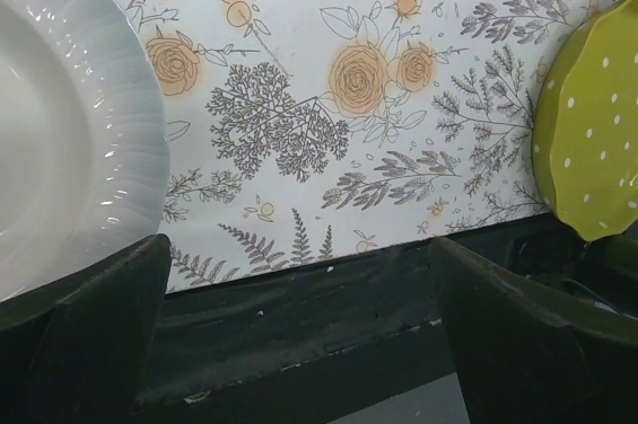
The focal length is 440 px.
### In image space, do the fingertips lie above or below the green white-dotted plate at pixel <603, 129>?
The fingertips appear below the green white-dotted plate at pixel <603, 129> in the shot.

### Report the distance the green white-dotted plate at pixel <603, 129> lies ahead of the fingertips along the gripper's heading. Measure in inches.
7.5 in in the pointing direction.

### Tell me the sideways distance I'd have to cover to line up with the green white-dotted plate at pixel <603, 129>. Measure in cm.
Looks like 24.7 cm to the right.

